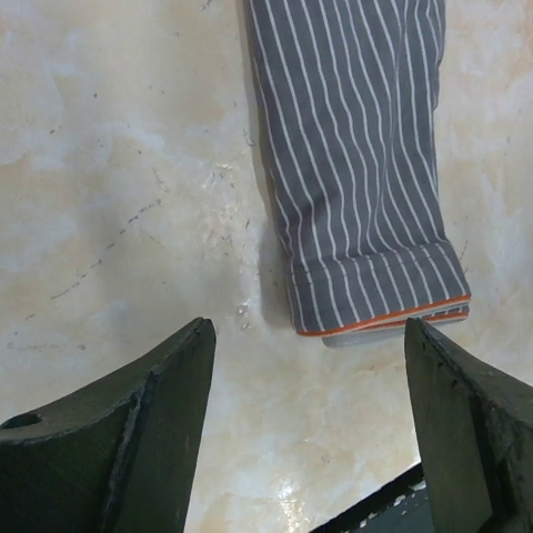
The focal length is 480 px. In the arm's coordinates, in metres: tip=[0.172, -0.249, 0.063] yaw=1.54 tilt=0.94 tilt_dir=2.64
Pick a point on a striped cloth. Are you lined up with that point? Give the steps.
Striped cloth: pixel (347, 52)
Spot straight below the gripper: (240, 307)
Gap right in the image ~ 0.036 m
Gap up in the image ~ 0.100 m
Image right, in the arm's axes = (cos(yaw), sin(yaw)) = (cos(1.54), sin(1.54)) = (0.031, 1.000)
Image up, in the arm's axes = (-sin(yaw), cos(yaw)) = (-1.000, 0.031)
Move = gap right * image right + gap up * image up = 0.036 * (0.031, 1.000) + 0.100 * (-1.000, 0.031) = (-0.099, 0.039) m
Target = tip + move = (0.172, -0.249) + (-0.099, 0.039) = (0.073, -0.210) m
Length of the move = sqrt((-0.099)**2 + 0.039**2) = 0.106 m
Lined up (within 0.02 m)? 0.106 >= 0.02, so no
